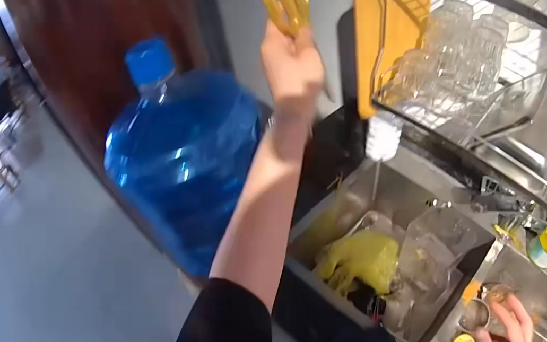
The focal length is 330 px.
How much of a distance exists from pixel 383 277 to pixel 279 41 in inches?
27.18

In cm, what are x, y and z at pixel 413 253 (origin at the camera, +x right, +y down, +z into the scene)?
(38.7, 22.1, 82.0)

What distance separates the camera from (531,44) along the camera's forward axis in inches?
19.07

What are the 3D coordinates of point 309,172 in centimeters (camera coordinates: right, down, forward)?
(8.9, 0.3, 81.1)

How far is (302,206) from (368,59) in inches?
14.95

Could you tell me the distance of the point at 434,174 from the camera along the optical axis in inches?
30.91

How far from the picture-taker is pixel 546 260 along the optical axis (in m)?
0.528

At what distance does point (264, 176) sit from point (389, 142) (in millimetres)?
562

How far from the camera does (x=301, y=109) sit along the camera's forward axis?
296 millimetres

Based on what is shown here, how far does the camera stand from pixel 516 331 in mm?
254

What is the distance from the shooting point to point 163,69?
0.424 m

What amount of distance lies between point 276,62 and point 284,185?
121mm

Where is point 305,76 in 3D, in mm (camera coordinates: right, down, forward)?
(28, -90, 299)

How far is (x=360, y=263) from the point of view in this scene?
2.699 feet

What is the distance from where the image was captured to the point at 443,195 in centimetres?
74.4

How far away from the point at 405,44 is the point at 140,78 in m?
0.496

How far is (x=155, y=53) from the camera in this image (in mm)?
403
